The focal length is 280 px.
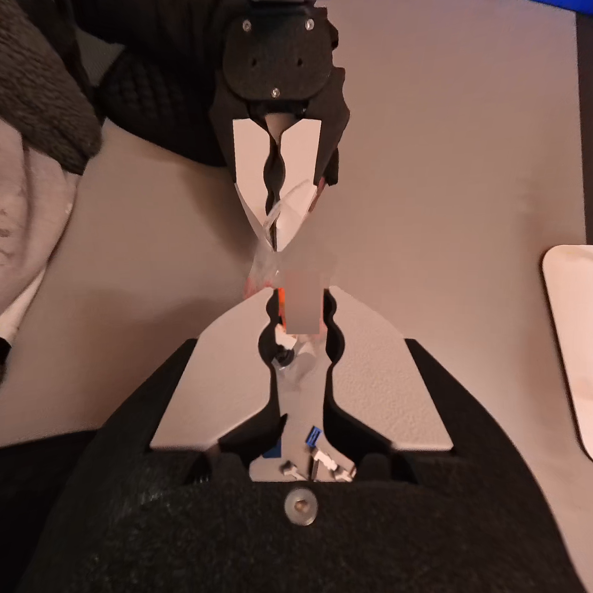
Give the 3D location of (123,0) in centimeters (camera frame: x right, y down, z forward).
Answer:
(-16.4, -27.8, 28.4)

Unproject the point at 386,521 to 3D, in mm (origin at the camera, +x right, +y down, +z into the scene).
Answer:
(15, 38, 46)

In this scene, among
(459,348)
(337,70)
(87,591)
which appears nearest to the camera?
(87,591)

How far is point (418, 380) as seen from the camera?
0.077 m

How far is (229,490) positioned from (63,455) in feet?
0.842

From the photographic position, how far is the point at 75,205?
0.298 meters

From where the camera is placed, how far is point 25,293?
265 millimetres

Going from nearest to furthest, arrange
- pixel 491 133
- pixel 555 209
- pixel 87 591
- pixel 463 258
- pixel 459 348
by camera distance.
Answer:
pixel 87 591 < pixel 459 348 < pixel 463 258 < pixel 555 209 < pixel 491 133

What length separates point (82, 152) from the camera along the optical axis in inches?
11.74

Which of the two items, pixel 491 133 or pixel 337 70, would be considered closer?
pixel 337 70

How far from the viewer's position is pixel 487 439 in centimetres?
6.2

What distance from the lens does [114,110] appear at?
311mm

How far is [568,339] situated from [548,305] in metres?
0.038

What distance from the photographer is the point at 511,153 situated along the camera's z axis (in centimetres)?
34.2

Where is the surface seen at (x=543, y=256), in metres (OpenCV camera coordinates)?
(0.274, -0.043, 0.308)

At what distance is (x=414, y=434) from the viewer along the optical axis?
6.3 cm

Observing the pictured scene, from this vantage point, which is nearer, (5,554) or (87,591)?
(87,591)

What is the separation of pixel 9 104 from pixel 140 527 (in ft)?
1.060

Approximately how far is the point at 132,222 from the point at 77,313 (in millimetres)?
104

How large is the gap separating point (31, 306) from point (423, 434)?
0.346 meters

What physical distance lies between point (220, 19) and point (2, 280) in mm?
291

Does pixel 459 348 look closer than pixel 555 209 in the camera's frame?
Yes

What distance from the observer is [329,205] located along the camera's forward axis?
31.2 cm
